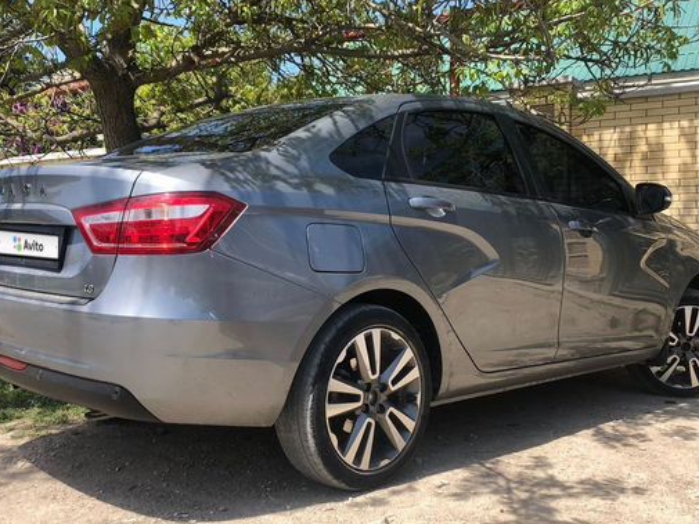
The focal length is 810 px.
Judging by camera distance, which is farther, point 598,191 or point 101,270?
point 598,191

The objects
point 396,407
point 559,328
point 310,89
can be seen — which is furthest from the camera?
point 310,89

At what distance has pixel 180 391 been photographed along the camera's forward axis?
9.82ft

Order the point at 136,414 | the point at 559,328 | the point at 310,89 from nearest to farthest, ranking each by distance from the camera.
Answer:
the point at 136,414 < the point at 559,328 < the point at 310,89

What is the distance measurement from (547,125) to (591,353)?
1.33 m

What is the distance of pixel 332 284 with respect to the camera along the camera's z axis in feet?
10.8

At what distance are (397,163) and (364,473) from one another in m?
1.40

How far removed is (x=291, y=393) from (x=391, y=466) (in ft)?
2.03

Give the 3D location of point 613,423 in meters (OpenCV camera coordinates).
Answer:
(1.53, 0.94, 4.77)

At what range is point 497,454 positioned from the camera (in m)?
4.14

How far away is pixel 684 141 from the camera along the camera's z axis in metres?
7.76

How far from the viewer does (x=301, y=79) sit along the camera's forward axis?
7.68 meters

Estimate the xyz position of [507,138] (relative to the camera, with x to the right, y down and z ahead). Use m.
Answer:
(0.86, -0.67, 4.45)

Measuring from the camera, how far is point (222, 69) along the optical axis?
7562 millimetres

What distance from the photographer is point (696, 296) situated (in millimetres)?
5499

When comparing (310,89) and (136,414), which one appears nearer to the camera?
(136,414)

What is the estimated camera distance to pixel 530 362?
4247 mm

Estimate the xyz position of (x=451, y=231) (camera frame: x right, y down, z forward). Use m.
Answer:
(0.48, -0.14, 3.84)

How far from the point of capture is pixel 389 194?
12.0ft

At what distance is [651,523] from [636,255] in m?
2.10

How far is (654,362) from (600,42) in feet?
7.81

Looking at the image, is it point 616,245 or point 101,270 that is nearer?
point 101,270

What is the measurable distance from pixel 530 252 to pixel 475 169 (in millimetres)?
513
